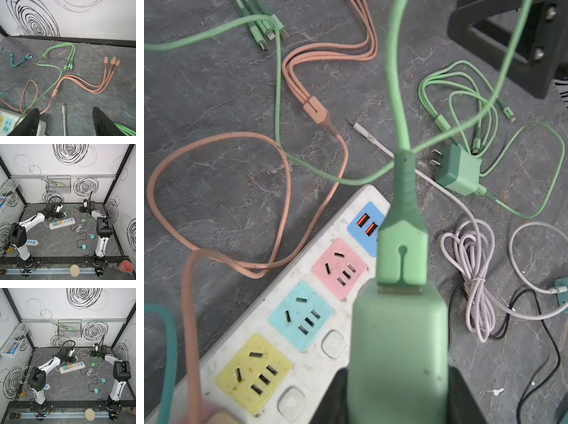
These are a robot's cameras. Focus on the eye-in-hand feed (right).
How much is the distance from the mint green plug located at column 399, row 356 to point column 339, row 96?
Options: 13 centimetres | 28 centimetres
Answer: 28 centimetres
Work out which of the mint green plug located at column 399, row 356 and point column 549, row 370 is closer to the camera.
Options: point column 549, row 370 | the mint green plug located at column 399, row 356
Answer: the mint green plug located at column 399, row 356
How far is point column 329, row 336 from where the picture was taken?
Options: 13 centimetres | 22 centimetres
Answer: 22 centimetres
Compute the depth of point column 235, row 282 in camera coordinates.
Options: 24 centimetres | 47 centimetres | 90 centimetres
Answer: 24 centimetres
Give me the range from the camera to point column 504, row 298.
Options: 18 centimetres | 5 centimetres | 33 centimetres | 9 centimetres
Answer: 33 centimetres
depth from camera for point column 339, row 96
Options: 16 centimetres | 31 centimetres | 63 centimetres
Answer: 31 centimetres
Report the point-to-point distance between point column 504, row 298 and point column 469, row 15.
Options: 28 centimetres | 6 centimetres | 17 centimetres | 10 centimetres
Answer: 28 centimetres
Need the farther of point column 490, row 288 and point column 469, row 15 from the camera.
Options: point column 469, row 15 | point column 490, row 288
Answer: point column 490, row 288
